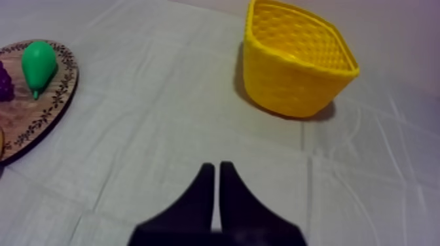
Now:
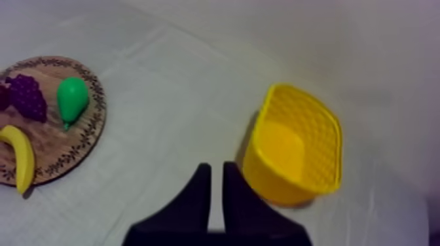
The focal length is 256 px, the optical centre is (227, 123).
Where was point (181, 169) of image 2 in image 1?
[174, 103]
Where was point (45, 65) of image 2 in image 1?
[9, 52]
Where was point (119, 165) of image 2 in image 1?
[100, 115]
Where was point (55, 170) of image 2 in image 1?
[26, 139]
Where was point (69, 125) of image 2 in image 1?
[39, 93]
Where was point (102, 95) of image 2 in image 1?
[72, 58]
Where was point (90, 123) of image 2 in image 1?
[61, 84]
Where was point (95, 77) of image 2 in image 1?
[63, 46]
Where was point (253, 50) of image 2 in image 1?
out of view
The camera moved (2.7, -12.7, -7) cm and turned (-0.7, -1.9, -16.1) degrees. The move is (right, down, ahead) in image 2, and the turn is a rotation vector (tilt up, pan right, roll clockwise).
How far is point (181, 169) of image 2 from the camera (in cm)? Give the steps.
Match in image 1: (174, 103)
Lens distortion: small
Without the rotation = (174, 103) rotated by (0.7, 1.9, 16.1) degrees = (191, 87)
Parallax in y = 87 - 169 = -82 px
Pixels from centre = 87 - 123 = -36 px
Depth = (focal length · move down - pixels from centre · move ahead) / parallax = (256 · (-12.7) - (-36) · (-7)) / (-82) = (-3251.2 - 252) / (-82) = -3503.2 / (-82) = 42.7 cm
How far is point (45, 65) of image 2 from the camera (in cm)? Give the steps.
Match in image 1: (9, 52)
Lens distortion: too large to triangulate
Depth by eye ≈ 42.7 cm
